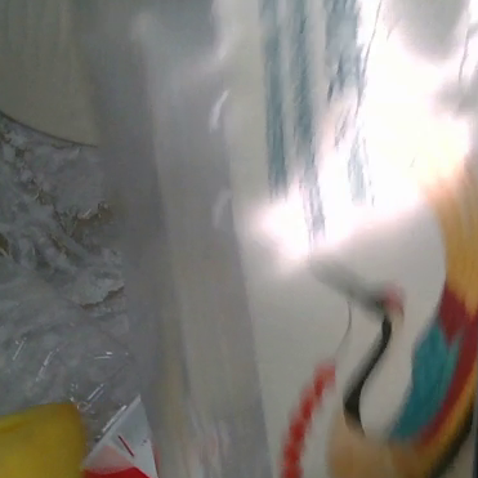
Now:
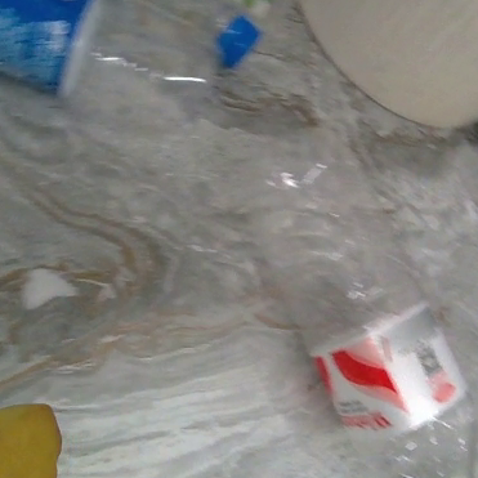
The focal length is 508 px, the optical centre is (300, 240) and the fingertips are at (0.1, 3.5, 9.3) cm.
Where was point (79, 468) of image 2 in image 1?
out of view
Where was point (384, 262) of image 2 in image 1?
[96, 356]
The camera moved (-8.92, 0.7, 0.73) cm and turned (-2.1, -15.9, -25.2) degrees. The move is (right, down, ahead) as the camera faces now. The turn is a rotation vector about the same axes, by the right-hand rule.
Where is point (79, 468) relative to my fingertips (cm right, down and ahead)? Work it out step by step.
Same point in image 1: out of view, so can't triangulate
Estimated depth: about 21.3 cm
Right of the camera: about -9.4 cm
Down from the camera: about 9.7 cm
From the fingertips = (right, down, depth) - fingertips = (-9.4, 9.7, 21.3) - (0.1, 3.5, 9.3) = (-9.5, 6.2, 12.0) cm
Between the fingers? no
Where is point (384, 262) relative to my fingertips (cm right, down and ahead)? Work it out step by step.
Same point in image 1: (96, 356)
Lens distortion: small
With the camera's turn undone = (96, 356) rotated by (2.1, 15.9, 25.2) degrees = (220, 268)
Shift in x = 220 - 384 = -164 px
Pixels from centre = 220 - 300 = -80 px
Depth = (focal length * move right - pixels from centre * move ahead) / shift = (508 * (-8.92) - (-80) * 0.73) / (-164) = (-4531.36 - (-58.4)) / (-164) = -4472.96 / (-164) = 27.3 cm
Right of the camera = (x - centre x) * depth / focal length = (384 - 300) * 27.3 / 508 = 4.5 cm
Down from the camera = (y - centre y) * depth / focal length = (262 - 240) * 27.3 / 508 = 1.2 cm
From the fingertips = (right, down, depth) - fingertips = (4.5, 1.2, 27.3) - (0.1, 3.5, 9.3) = (4.4, -2.3, 18.0) cm
Between the fingers? no
